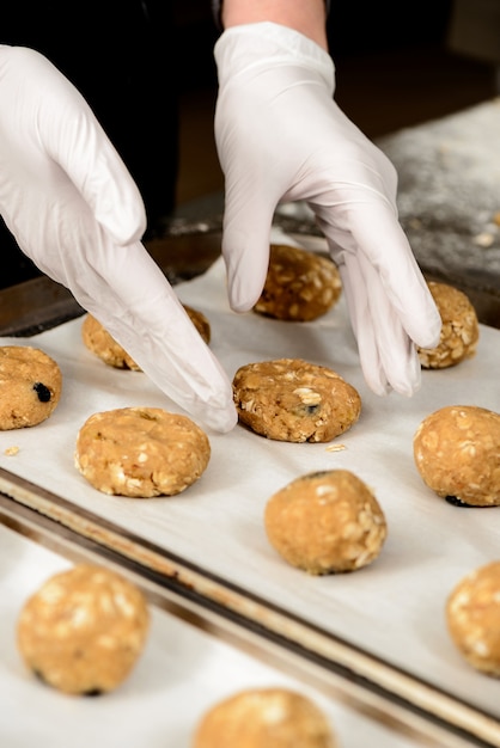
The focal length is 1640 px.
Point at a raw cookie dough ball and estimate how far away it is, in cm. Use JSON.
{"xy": [141, 452], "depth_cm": 72.6}
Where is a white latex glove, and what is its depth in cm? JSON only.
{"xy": [336, 188], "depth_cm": 83.4}
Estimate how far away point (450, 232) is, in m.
1.064
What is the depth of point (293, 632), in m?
0.641
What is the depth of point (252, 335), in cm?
89.4
